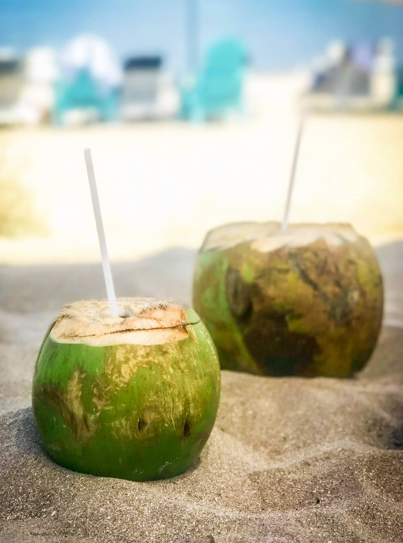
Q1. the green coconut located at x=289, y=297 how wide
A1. 192 mm

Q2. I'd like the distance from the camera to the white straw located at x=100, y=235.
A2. 737 mm

